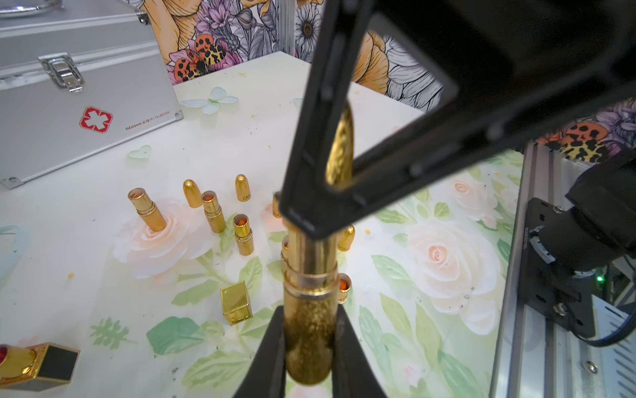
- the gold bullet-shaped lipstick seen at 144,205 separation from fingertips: 25.5 cm
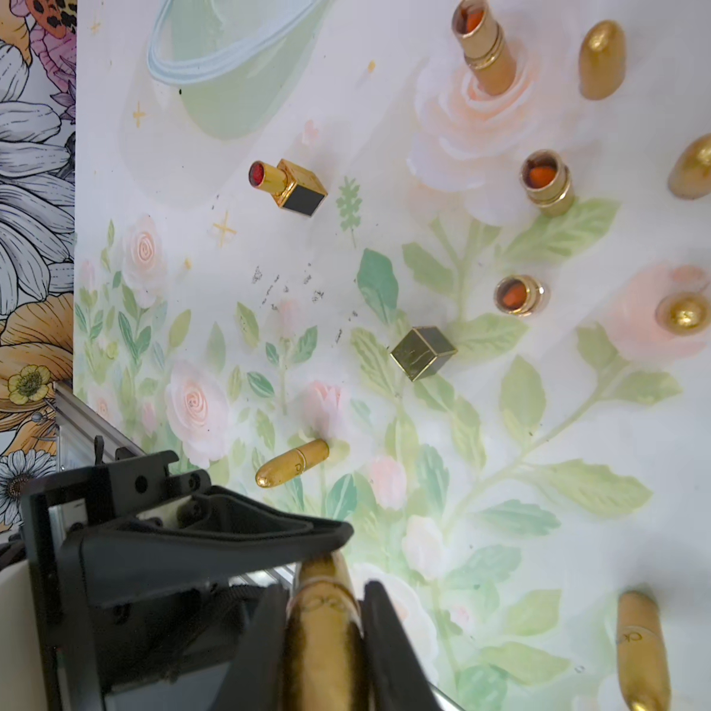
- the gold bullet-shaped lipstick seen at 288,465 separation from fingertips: 20.3 cm
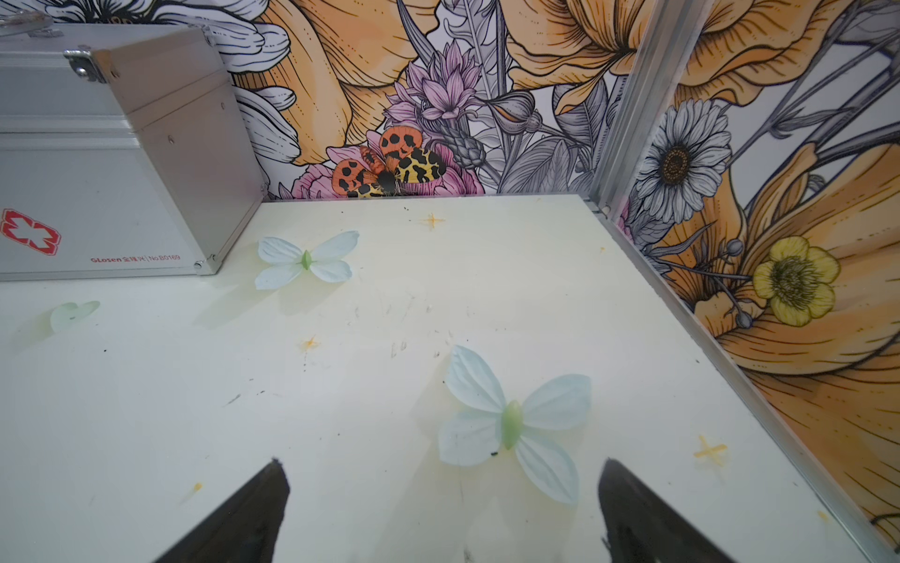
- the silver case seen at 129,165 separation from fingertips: 30.3 cm
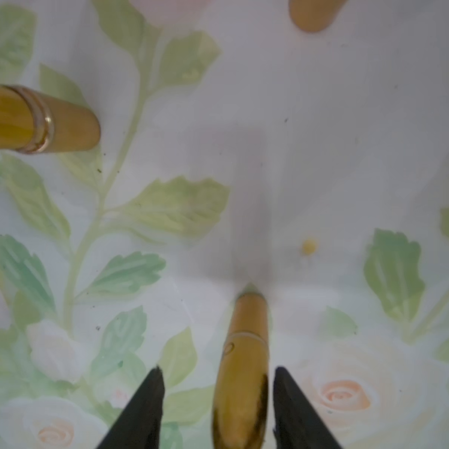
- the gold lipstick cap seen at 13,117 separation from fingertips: 10.4 cm
